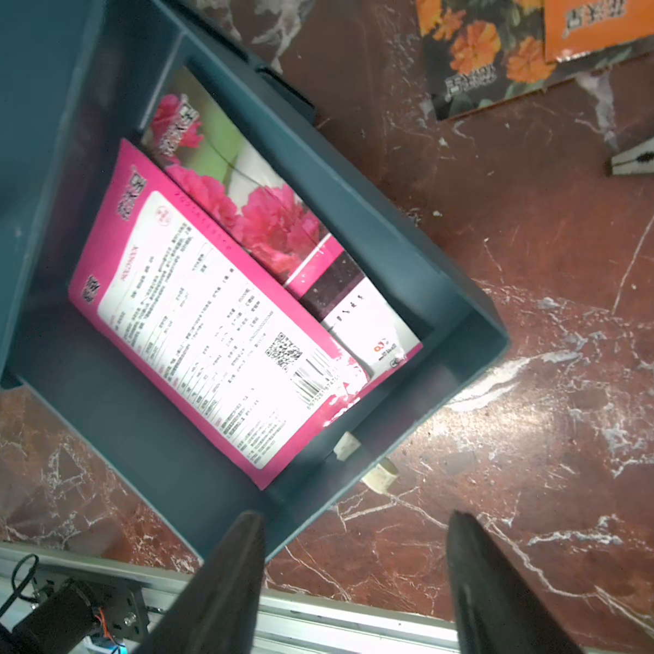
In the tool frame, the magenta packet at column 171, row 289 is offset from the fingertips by 0.105m left, 0.010m up and 0.131m forward.
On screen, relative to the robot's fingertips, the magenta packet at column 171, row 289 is higher.
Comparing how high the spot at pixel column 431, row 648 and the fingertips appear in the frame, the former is lower.
